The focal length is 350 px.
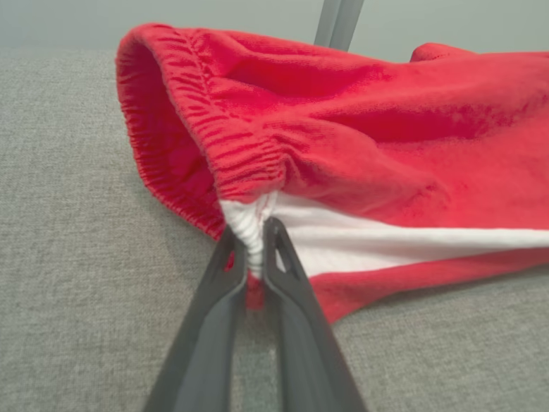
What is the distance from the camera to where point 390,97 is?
5.31 inches

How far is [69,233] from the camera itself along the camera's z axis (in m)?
0.127

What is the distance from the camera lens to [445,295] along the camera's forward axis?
0.139 m

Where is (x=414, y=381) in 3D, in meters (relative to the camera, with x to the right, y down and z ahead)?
(0.045, 0.057, 0.113)

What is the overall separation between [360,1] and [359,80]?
53.8 centimetres

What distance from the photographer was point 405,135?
0.461 ft

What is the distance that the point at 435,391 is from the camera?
112mm

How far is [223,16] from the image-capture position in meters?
0.533

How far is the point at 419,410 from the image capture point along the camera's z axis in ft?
0.351

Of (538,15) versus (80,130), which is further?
(538,15)

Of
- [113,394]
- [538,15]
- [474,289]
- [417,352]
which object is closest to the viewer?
[113,394]

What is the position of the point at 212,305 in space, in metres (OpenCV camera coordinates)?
(-0.013, 0.021, 0.070)

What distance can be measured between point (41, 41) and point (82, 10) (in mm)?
82

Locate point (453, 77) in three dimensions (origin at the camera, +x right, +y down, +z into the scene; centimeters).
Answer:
(7.4, -5.3, 14.8)

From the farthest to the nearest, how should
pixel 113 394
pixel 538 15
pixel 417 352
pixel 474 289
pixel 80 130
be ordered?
1. pixel 538 15
2. pixel 80 130
3. pixel 474 289
4. pixel 417 352
5. pixel 113 394

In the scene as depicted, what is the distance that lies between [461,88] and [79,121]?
184 millimetres

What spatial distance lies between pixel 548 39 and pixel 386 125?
84.6 cm

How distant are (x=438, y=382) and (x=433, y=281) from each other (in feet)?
0.114

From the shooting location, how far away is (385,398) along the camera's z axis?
4.23 inches

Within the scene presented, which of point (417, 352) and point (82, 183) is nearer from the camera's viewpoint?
point (417, 352)

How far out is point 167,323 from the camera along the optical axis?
11.0 cm

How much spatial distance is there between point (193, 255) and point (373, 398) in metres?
0.077

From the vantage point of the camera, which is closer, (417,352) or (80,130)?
(417,352)
